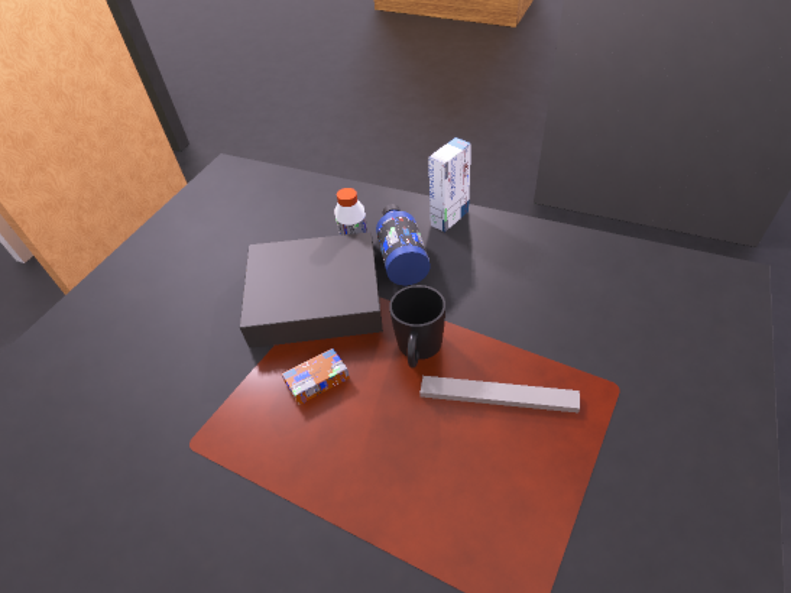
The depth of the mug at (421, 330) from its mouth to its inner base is 3 inches.
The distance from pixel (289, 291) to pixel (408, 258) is 7 inches.
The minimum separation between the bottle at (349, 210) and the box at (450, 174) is 4 inches.
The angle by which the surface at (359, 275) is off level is 0°.
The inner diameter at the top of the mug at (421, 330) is 3 inches.
